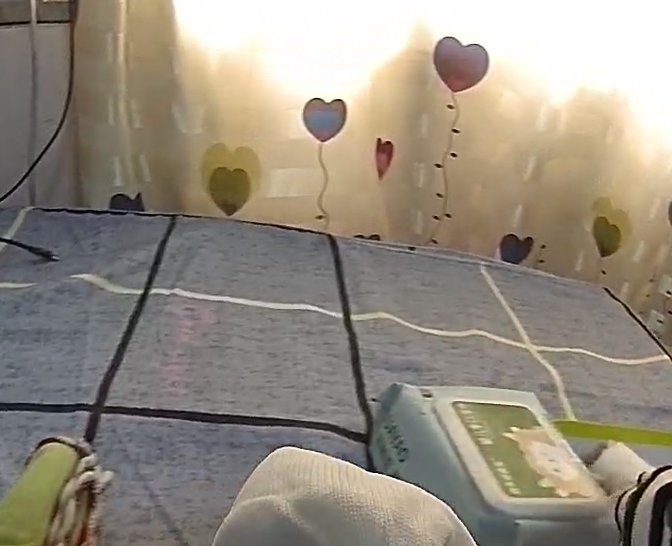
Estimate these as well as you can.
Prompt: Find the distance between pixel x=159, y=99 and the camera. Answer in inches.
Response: The camera sees pixel x=159, y=99 at a depth of 23.8 in.

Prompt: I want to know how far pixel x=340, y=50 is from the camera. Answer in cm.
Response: From the viewpoint of this photo, pixel x=340, y=50 is 62.6 cm away.

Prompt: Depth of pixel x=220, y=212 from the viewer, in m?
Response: Pixel x=220, y=212 appears at a camera distance of 0.645 m.

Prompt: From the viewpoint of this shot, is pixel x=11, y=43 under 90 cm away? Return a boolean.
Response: true

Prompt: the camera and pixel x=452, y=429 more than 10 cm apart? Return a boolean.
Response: true

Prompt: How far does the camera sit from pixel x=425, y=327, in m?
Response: Measured from the camera, pixel x=425, y=327 is 0.511 m away.

